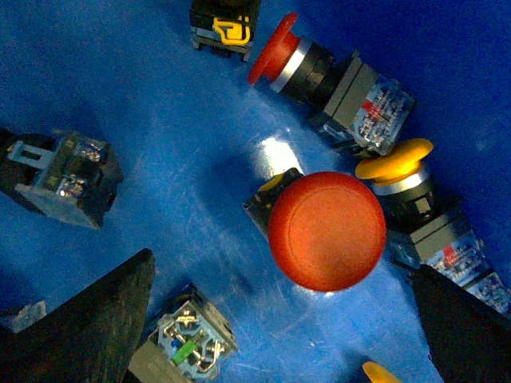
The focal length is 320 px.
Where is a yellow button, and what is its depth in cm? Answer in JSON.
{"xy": [395, 160], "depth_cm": 14.2}
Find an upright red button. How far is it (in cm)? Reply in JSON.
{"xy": [327, 230], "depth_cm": 9.1}
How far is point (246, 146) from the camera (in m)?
0.163
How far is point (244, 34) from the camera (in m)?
0.130
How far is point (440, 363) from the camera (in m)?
0.090
